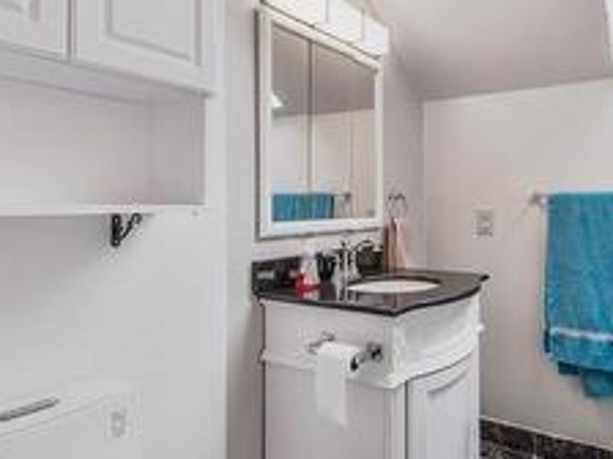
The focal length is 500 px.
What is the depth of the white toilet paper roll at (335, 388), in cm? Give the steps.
Endpoints: (340, 341), (326, 419)
Actual size ≈ 20.8 cm
Size in pixels = √((340 - 326)² + (419 - 341)²) = 79 px
Depth = focal length · actual size / size in pixels = 500 · 20.8 / 79 = 131.6 cm
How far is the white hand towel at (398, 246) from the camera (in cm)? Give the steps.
Endpoints: (392, 216), (401, 269)
Actual size ≈ 23.2 cm
Size in pixels = √((401 - 392)² + (269 - 216)²) = 54 px
Depth = focal length · actual size / size in pixels = 500 · 23.2 / 54 = 214.8 cm
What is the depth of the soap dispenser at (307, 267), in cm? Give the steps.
Endpoints: (314, 246), (305, 297)
Actual size ≈ 17.4 cm
Size in pixels = √((314 - 305)² + (297 - 246)²) = 52 px
Depth = focal length · actual size / size in pixels = 500 · 17.4 / 52 = 167.3 cm
